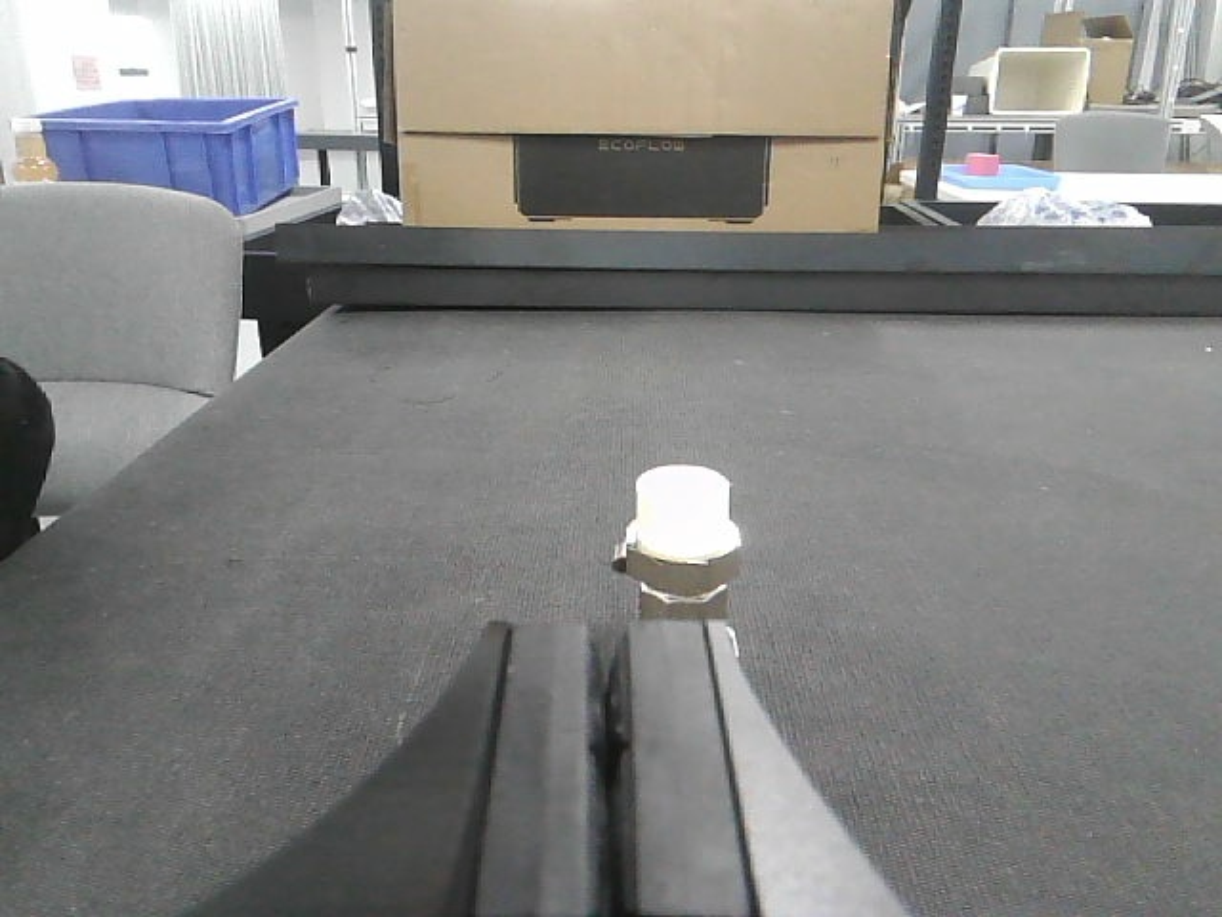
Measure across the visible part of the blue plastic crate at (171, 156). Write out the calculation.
Actual size ≈ 38.2 cm
Edges: (51, 159), (297, 154)
Size in pixels = sqrt((297 - 51)^2 + (159 - 154)^2) = 246 px
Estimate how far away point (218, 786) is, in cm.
31.8
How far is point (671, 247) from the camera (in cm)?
86.8
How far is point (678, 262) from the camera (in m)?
0.87
